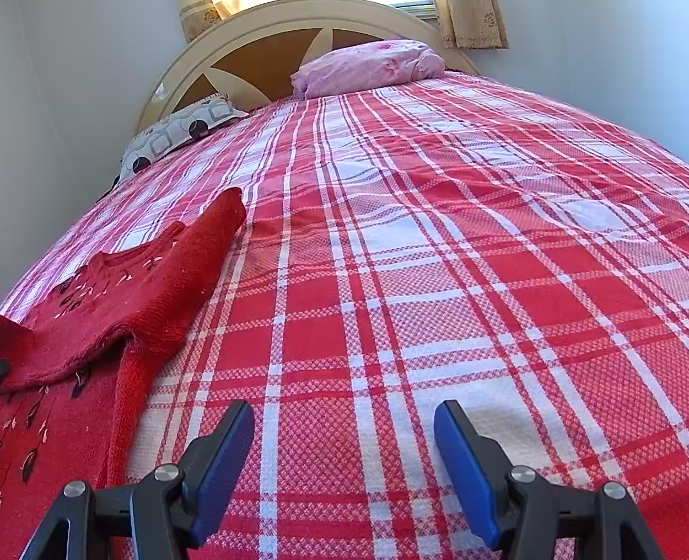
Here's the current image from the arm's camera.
How far is the spot at pixel [559, 353] from where the picture was taken?
12.3 cm
How far is the spot at pixel [489, 256] from me, looking through this camera?
19.6 cm
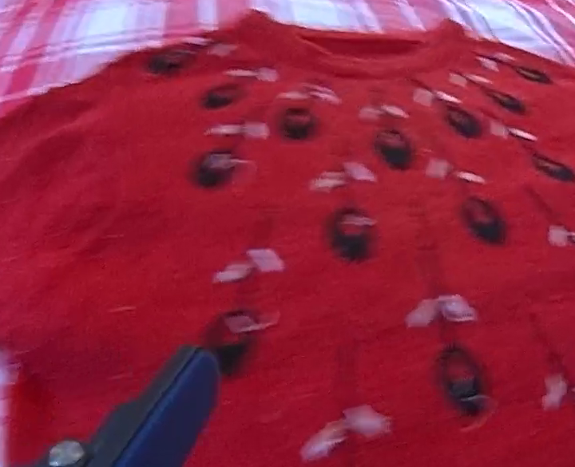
How far is the spot at pixel [61, 176] from where the picture was taken?
24.1 cm
How far is the spot at pixel [347, 12] from me, looking through this camera?
36.1 cm
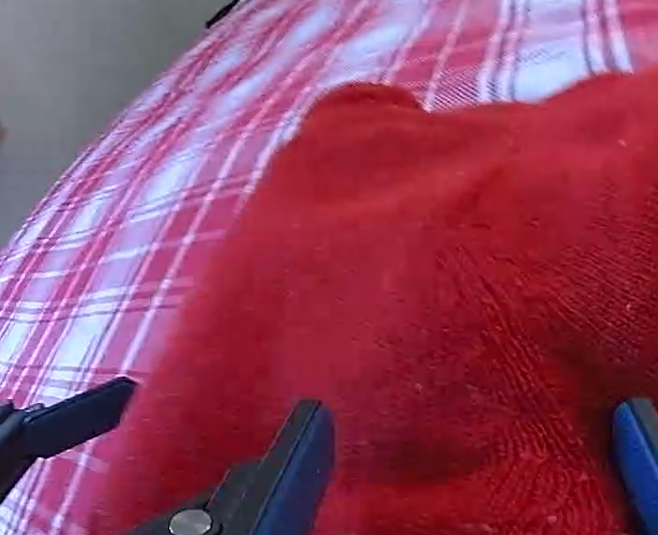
How far is the spot at pixel [600, 432] from where the picture was taken?
10.9 cm
How far is the spot at pixel [314, 110] from me, looking through this camera?
29.6 cm
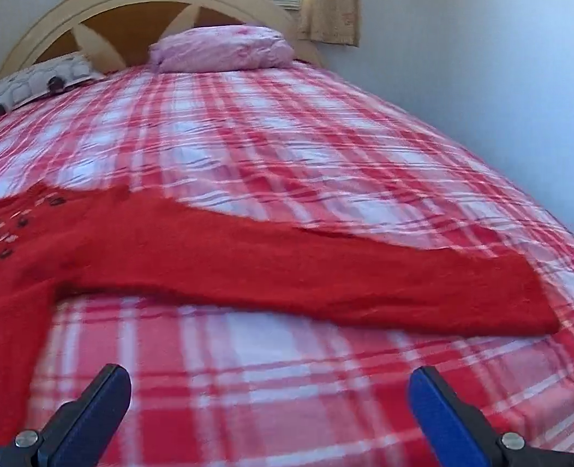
How far is the spot at pixel [299, 149] from where the picture was taken?
49.6 cm
How far is the spot at pixel [112, 125] from me, looking through this camera?
61.2 cm
